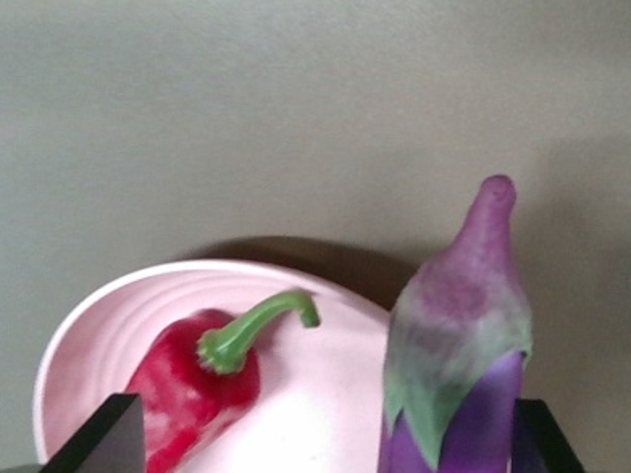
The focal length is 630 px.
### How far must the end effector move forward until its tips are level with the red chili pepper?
0.045 m

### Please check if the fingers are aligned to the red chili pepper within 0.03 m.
no

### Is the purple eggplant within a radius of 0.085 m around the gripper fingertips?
yes

